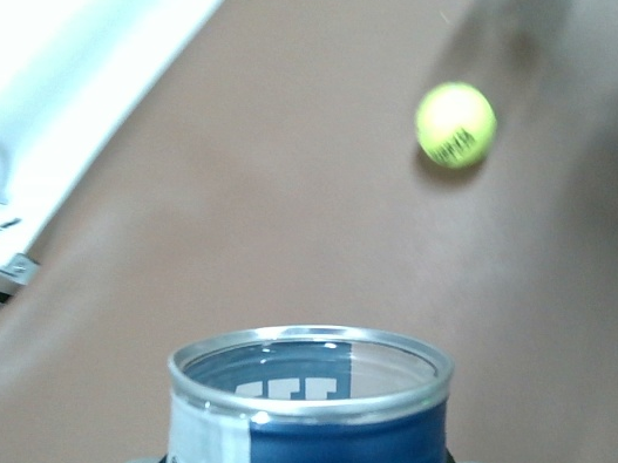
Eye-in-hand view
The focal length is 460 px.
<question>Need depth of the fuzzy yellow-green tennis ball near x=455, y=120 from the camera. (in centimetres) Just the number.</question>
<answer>38.8</answer>
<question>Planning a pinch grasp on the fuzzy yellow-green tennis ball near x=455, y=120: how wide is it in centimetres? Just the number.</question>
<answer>7.3</answer>
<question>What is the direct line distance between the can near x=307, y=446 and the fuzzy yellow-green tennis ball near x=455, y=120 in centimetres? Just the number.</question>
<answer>36.0</answer>
